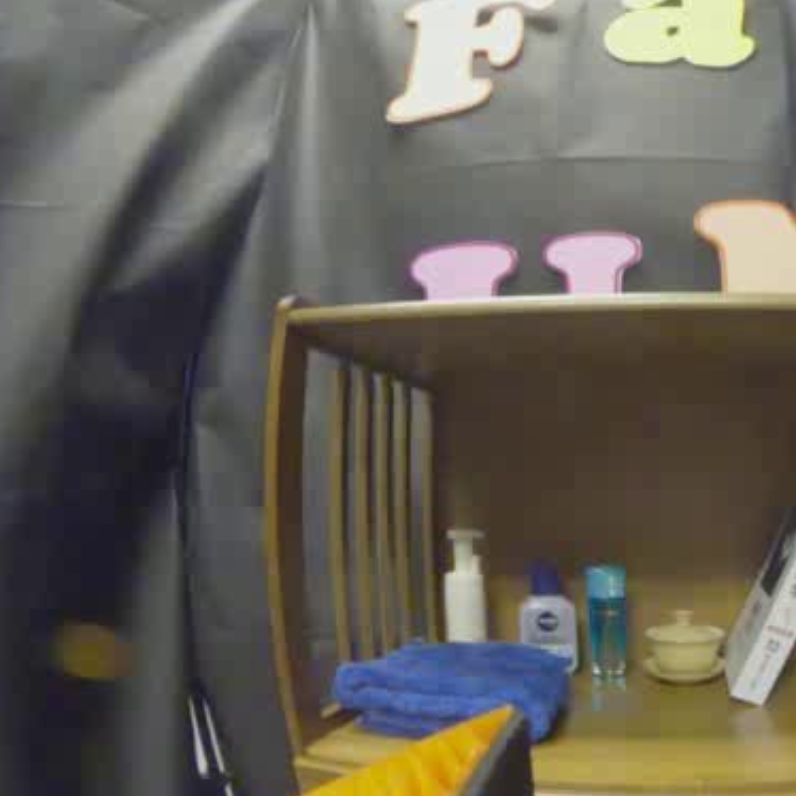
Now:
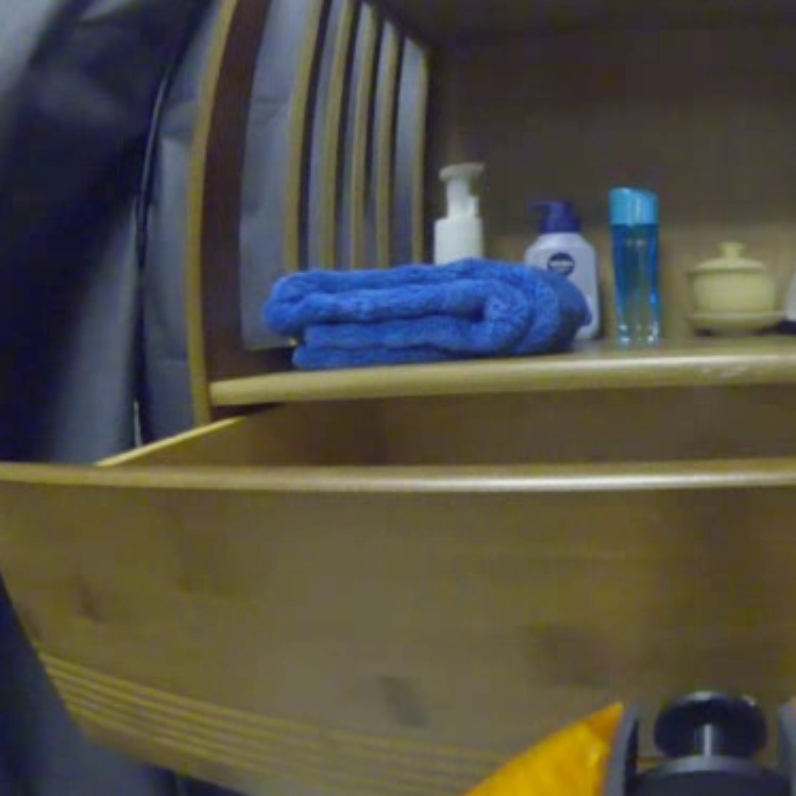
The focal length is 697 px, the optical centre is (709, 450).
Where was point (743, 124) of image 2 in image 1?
[700, 482]
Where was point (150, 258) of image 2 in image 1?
[191, 534]
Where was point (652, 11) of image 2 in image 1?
[625, 378]
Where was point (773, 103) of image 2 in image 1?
[727, 461]
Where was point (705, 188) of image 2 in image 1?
[667, 540]
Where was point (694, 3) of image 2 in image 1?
[661, 375]
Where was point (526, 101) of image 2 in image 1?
[518, 449]
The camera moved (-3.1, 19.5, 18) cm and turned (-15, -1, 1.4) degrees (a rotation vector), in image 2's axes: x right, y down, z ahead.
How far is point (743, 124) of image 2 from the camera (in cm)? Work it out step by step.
In image 1: (700, 482)
Lens distortion: too large to triangulate
Estimated depth ≈ 61.0 cm
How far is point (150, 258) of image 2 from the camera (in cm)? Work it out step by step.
In image 1: (191, 534)
Lens distortion: too large to triangulate
Estimated depth ≈ 57.5 cm
